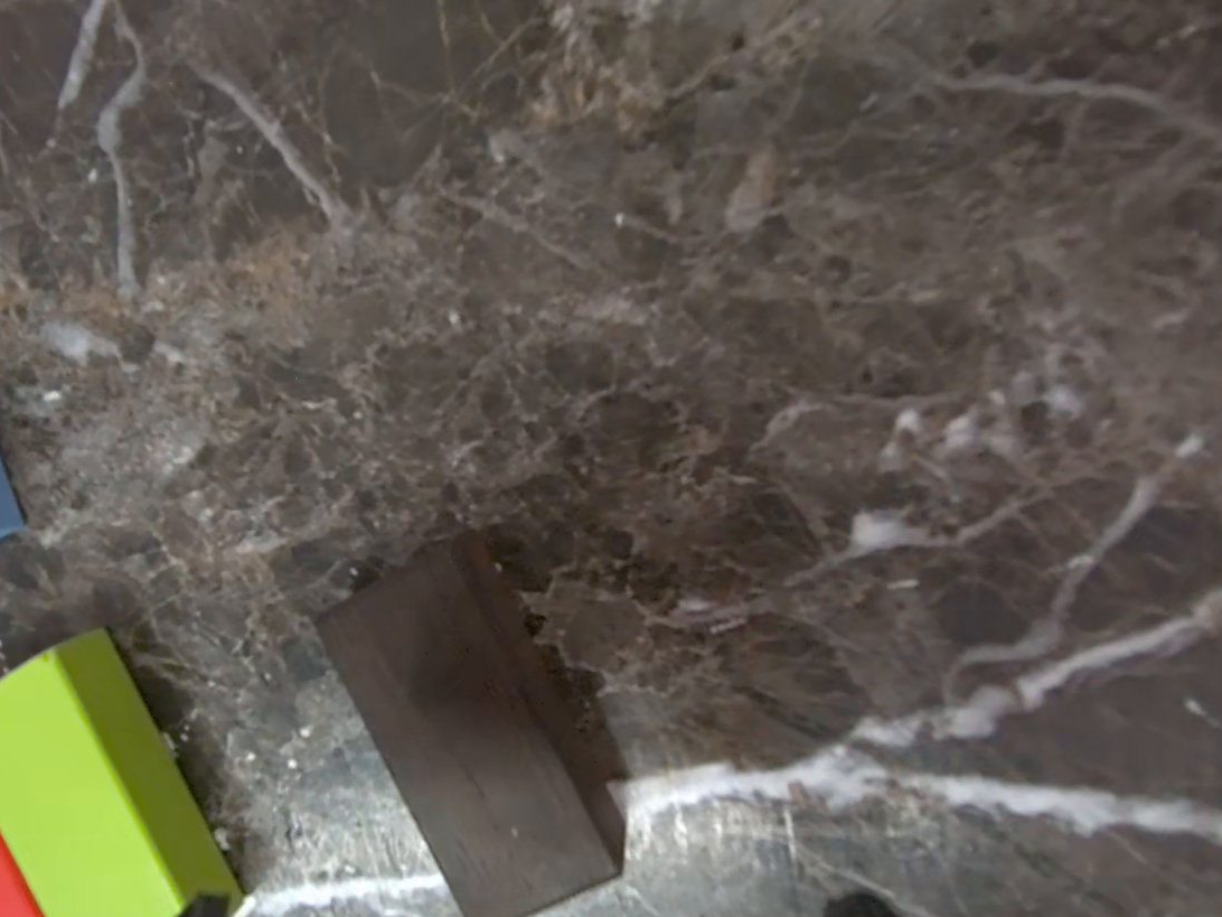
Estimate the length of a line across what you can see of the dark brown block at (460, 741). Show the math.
Real span ≈ 3.2 cm
Edges: (394, 776), (563, 689)
Span in the image = sqrt((563 - 394)^2 + (776 - 689)^2) = 190 px
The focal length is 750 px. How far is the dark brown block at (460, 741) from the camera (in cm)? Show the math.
Distance from the camera = focal length * real span / span in the image = 750 * 3.2 / 190 = 12.6 cm
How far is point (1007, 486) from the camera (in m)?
0.120
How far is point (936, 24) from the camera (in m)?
0.114
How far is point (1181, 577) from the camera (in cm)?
11.7
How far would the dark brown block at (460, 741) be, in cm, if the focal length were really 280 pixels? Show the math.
Distance from the camera = focal length * real span / span in the image = 280 * 3.2 / 190 = 4.7 cm
